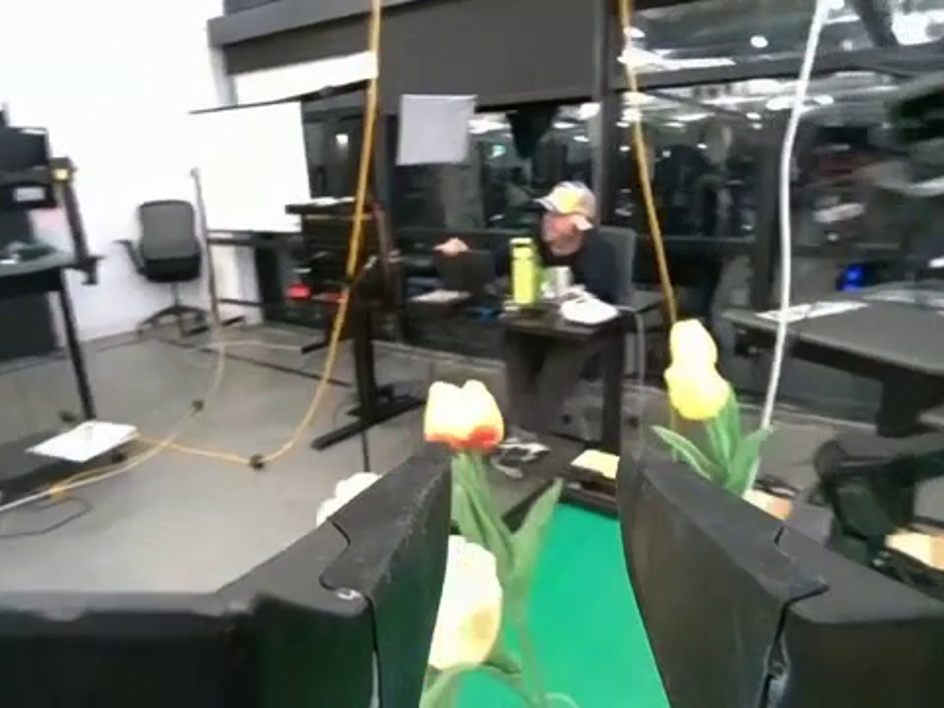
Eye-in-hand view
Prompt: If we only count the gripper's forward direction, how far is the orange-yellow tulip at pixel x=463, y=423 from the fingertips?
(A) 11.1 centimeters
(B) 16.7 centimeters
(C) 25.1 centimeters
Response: (C)

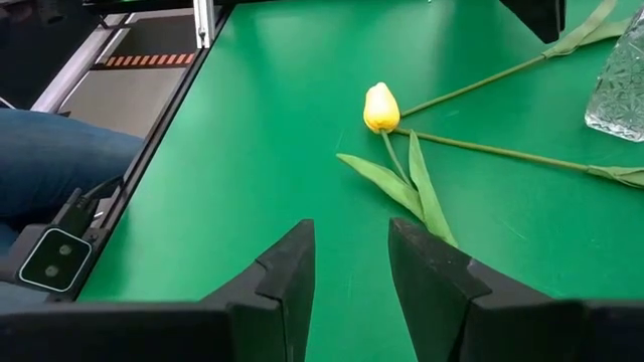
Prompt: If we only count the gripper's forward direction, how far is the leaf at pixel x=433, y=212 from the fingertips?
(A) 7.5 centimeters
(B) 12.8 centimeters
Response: (B)

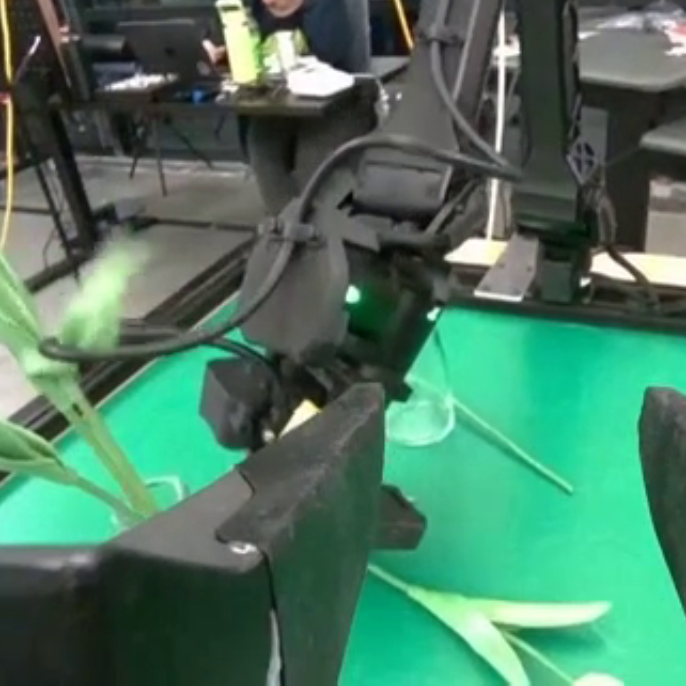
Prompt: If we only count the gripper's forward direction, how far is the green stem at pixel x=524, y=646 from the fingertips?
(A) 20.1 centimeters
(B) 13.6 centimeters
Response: (A)

